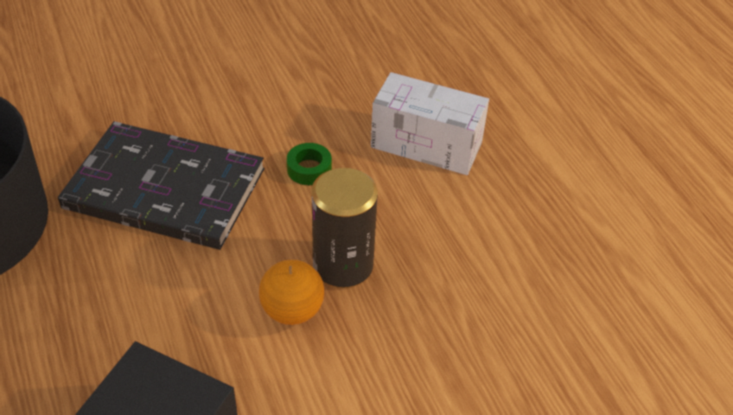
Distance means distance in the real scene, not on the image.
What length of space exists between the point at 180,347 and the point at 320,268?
165mm

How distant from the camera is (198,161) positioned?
1087 millimetres

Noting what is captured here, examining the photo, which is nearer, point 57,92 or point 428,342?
point 428,342

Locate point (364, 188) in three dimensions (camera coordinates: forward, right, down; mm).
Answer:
(923, -2, -19)

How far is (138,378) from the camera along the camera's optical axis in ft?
2.711

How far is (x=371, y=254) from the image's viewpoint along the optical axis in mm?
972

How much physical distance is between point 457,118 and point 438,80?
173 mm

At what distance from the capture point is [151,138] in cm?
111.0

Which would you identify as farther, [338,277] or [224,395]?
[338,277]

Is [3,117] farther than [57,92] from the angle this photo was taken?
No

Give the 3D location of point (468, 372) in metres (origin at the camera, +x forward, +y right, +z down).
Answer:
(0.924, 0.101, 0.164)

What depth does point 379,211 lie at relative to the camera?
42.02 inches

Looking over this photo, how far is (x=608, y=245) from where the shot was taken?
1.042 meters

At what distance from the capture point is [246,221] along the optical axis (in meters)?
1.050

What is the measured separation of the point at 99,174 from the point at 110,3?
0.364m

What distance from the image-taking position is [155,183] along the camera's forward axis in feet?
3.479

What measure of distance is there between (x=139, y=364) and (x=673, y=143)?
27.86 inches
